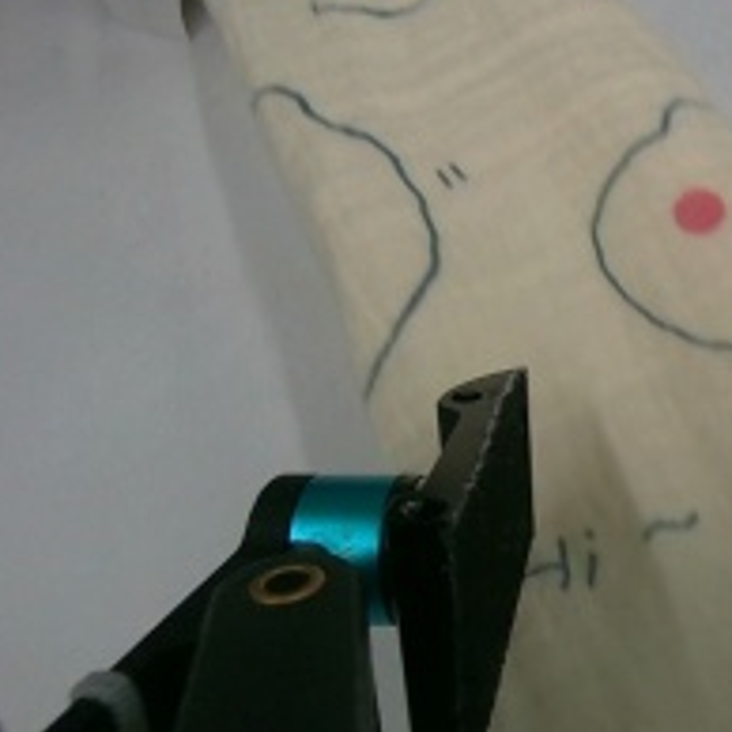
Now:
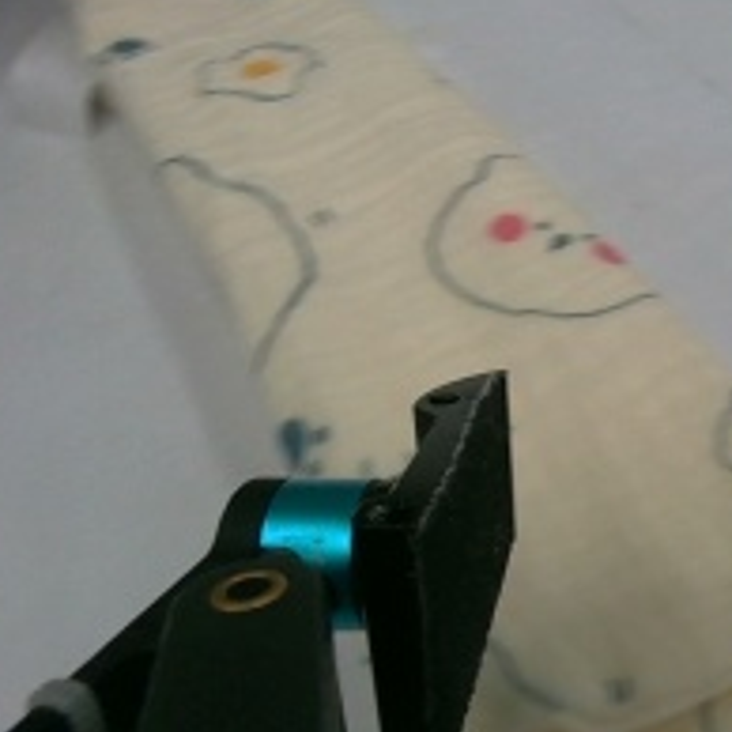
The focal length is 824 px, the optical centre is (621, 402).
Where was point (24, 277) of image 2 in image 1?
[108, 221]
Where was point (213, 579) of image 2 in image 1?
on the gripper
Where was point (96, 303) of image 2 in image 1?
[186, 264]
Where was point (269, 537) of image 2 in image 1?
on the gripper
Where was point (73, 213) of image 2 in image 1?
[163, 140]
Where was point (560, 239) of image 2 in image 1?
out of view
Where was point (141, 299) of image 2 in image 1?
[237, 264]
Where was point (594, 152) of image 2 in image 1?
out of view
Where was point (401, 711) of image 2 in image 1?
on the gripper
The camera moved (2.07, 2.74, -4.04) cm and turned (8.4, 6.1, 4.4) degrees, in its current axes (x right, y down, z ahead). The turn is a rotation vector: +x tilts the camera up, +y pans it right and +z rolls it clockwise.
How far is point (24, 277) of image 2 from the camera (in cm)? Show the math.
Same point in image 1: (108, 221)
Lens distortion: small
With the camera's turn undone = (108, 221) rotated by (-8.4, -6.1, -4.4) degrees = (-20, 381)
Shift in y = 381 - 277 = 104 px
Pixels from centre = 381 - 402 = -21 px
Depth = (focal length · move down - pixels from centre · move ahead) / shift = (824 · 2.74 - (-21) · (-4.04)) / 104 = (2257.76 - 84.84) / 104 = 2172.92 / 104 = 20.9 cm
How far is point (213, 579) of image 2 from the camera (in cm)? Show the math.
Same point in image 1: it moves with the camera, so can't triangulate
Estimated depth ≈ 6.7 cm
